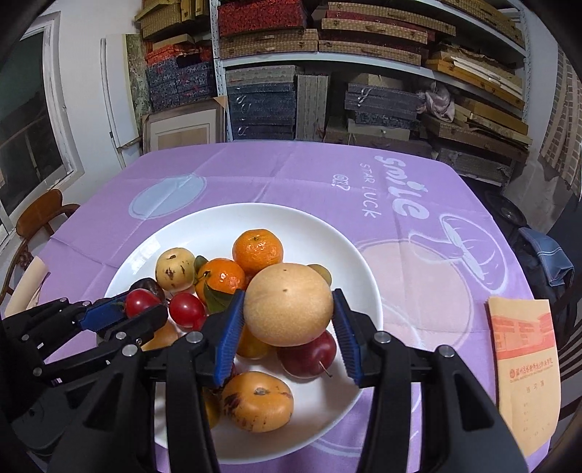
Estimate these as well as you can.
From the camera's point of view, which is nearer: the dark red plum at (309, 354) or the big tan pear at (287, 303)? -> Of the big tan pear at (287, 303) and the dark red plum at (309, 354), the one nearer the lens is the big tan pear.
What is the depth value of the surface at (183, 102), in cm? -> Seen from the camera, the surface at (183, 102) lies at a depth of 117 cm.
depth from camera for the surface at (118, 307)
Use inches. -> The camera sees the surface at (118, 307) at a depth of 5 in.
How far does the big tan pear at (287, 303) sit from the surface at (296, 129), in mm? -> The surface at (296, 129) and the big tan pear at (287, 303) sit about 1272 mm from each other.
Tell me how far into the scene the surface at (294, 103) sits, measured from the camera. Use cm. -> The depth of the surface at (294, 103) is 107 cm.
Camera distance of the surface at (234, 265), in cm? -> The distance between the lens and the surface at (234, 265) is 18 cm.
